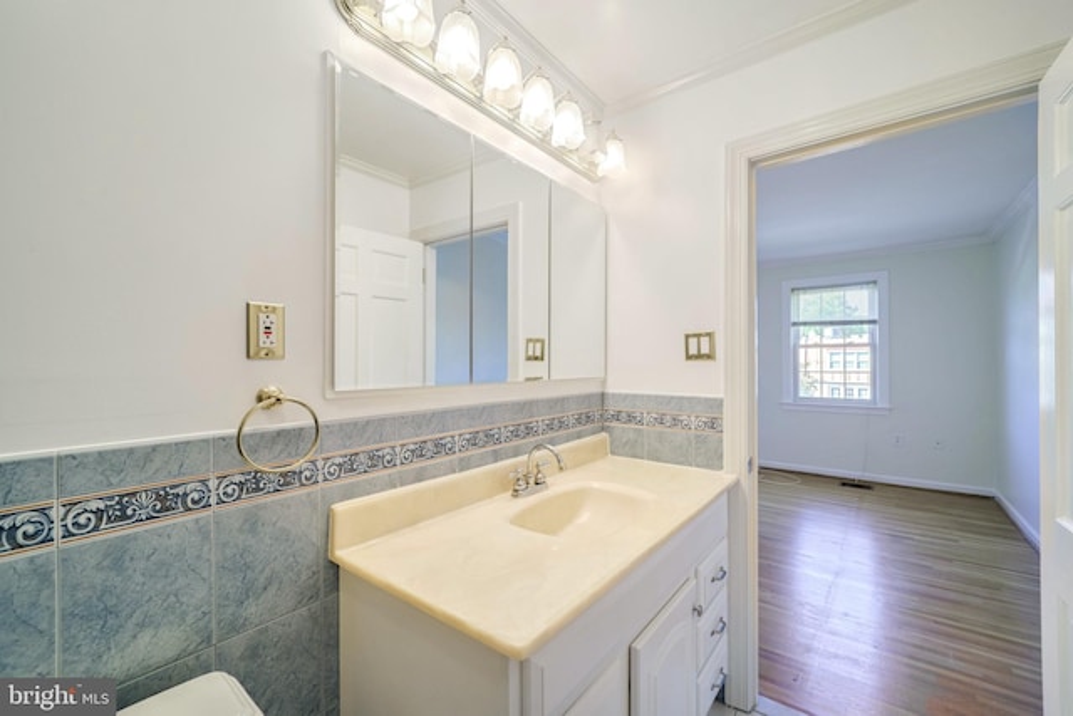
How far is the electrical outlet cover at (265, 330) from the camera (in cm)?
88.0
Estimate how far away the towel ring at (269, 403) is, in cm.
88.7
